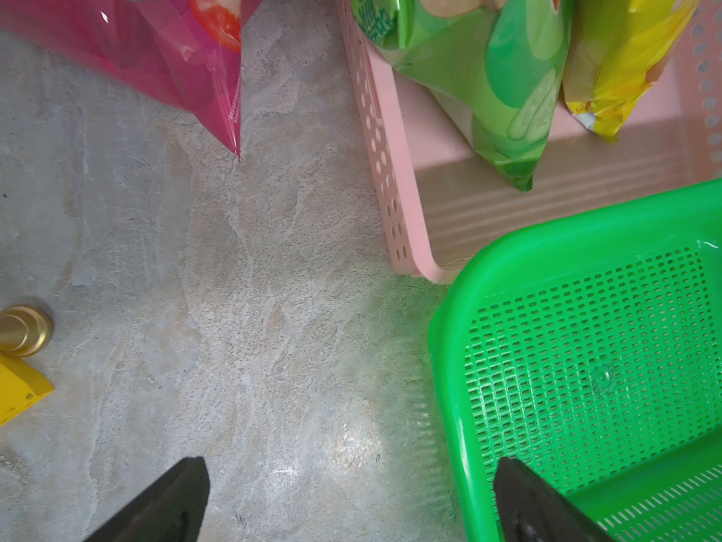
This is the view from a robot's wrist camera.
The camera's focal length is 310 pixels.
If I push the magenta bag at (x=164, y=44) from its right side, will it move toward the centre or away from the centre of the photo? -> away from the centre
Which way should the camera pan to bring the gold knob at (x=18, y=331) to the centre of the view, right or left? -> left
